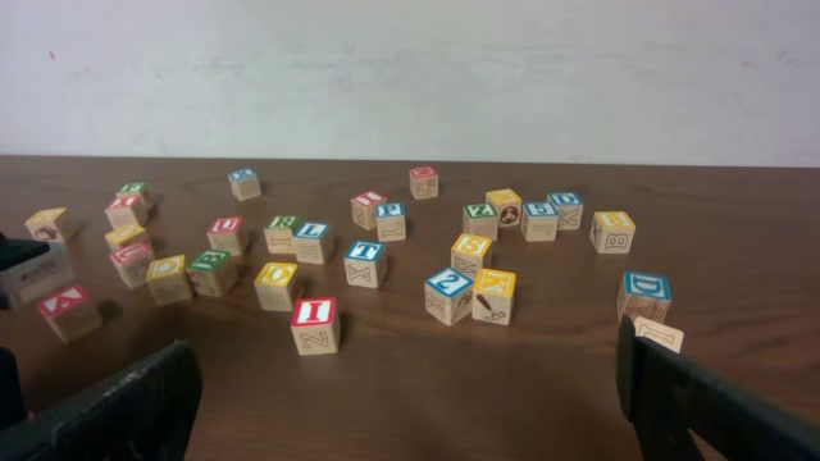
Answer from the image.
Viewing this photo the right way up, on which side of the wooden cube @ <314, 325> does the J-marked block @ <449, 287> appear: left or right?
Right
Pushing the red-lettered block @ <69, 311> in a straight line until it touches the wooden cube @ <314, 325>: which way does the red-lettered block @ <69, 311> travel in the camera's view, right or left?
Right
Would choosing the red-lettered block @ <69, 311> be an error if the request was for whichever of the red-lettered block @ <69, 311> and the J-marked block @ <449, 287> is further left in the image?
No
